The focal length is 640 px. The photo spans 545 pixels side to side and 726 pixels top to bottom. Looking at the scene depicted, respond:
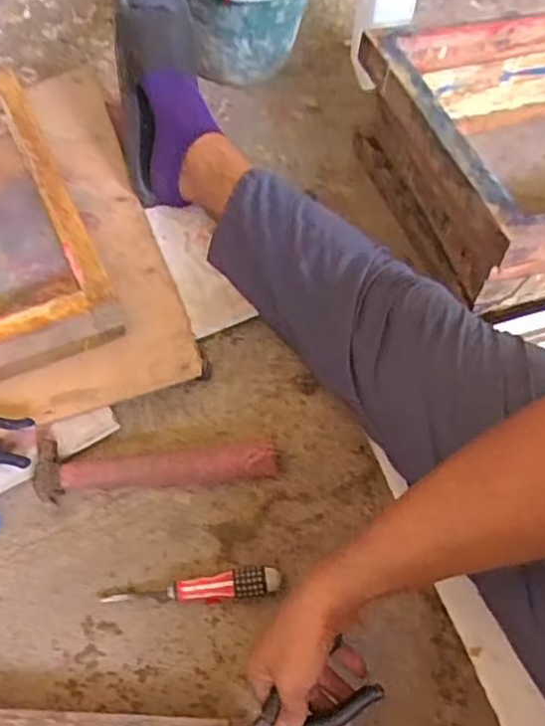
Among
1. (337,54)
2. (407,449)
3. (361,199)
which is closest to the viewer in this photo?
(407,449)

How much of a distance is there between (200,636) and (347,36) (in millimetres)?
931

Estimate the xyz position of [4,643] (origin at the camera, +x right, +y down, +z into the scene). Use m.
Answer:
(-0.264, 0.277, 0.570)

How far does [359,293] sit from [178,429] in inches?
9.62

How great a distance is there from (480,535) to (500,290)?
417 mm

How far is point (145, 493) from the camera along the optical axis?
0.67m

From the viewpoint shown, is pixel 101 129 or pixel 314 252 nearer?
pixel 314 252

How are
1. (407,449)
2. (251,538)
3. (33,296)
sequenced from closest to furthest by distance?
(407,449), (251,538), (33,296)

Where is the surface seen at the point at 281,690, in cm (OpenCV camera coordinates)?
(0.8, 25.6, 46.8)

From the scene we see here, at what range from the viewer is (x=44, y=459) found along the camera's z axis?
2.153ft

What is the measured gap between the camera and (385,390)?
59.5 centimetres

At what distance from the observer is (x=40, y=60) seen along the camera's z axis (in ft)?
3.53

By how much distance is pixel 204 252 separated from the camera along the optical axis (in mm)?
840

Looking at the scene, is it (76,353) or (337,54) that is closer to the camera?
(76,353)

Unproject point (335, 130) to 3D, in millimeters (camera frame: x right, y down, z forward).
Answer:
(82, -316, 985)

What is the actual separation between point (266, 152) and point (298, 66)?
16.7 cm

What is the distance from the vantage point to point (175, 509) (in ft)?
2.18

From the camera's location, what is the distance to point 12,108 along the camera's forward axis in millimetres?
875

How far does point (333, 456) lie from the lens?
706mm

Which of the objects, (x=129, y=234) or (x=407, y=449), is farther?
(x=129, y=234)

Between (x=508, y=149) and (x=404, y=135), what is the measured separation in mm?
225

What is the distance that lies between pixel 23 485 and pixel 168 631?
0.23m

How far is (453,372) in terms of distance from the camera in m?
0.58
